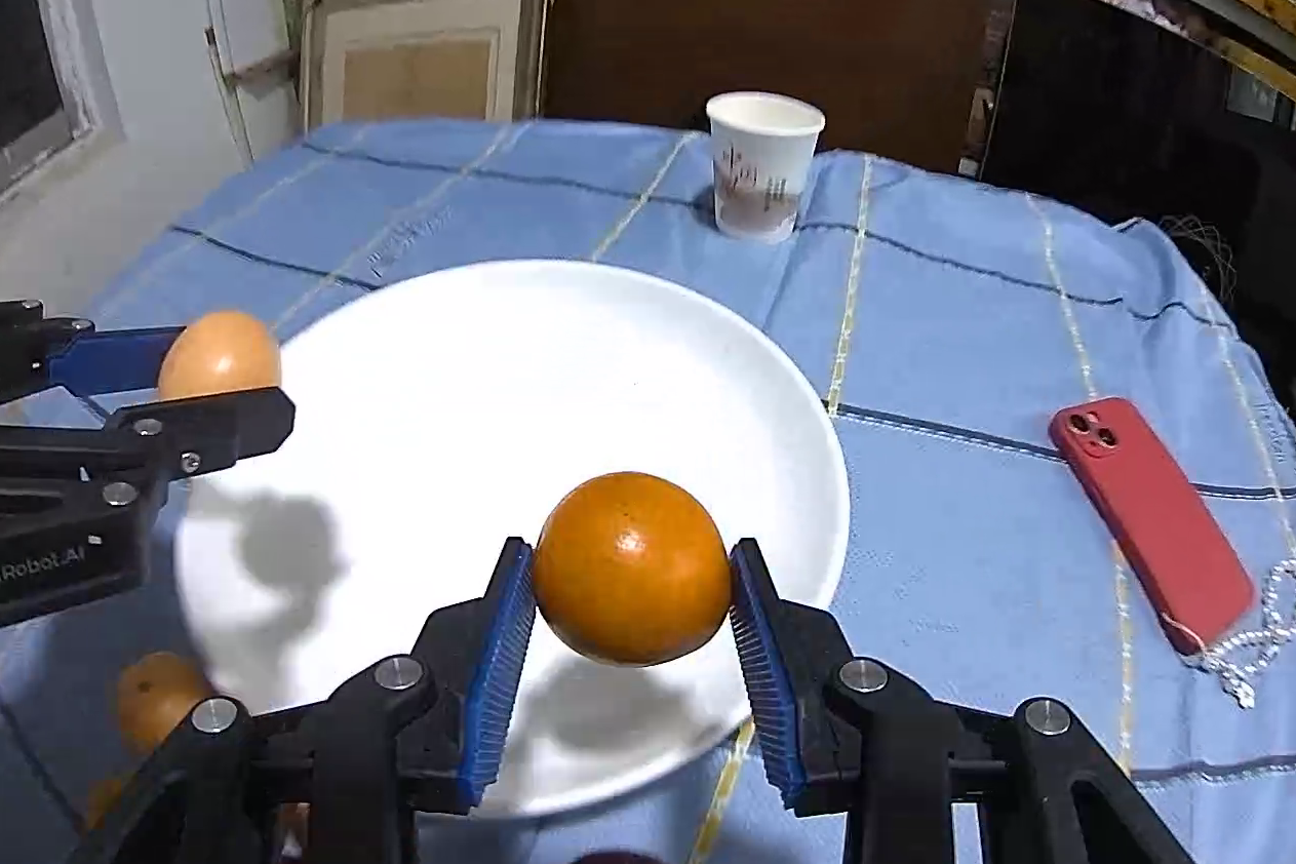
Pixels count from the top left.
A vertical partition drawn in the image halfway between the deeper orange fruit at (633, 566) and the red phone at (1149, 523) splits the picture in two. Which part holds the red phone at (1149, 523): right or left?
right
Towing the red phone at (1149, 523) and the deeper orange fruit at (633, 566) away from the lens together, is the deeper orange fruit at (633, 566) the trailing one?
yes
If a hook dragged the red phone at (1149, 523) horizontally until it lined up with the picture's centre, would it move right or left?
left
